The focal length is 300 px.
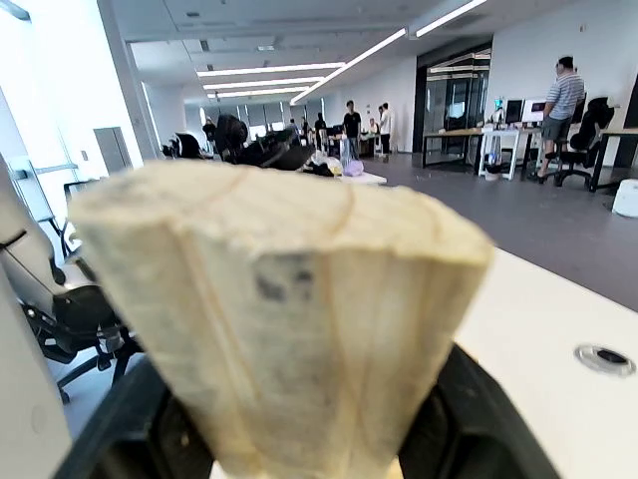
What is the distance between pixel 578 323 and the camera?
0.404m

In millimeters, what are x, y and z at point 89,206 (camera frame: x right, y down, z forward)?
(-35, -9, 47)

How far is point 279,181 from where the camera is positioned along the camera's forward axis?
0.195ft

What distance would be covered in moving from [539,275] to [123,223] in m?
0.636

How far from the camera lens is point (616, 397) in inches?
11.85

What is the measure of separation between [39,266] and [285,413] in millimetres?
449

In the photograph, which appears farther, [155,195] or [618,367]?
[618,367]

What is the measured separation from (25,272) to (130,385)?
1.376 feet

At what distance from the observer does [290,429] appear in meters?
0.063

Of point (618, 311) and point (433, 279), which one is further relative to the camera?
point (618, 311)

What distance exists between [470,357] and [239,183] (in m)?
0.060

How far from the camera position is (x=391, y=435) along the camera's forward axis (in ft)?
0.209

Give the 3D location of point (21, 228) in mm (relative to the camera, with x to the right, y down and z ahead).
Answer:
(-329, -44, 339)

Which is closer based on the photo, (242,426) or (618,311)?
(242,426)

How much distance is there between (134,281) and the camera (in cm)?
5.0

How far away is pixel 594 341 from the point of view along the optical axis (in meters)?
0.372

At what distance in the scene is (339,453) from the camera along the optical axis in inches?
2.67

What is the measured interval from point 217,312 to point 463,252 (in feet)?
0.137

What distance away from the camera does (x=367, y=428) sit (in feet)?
0.205

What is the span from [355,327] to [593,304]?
0.553 m

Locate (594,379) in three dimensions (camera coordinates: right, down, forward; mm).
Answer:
(304, 122, 325)
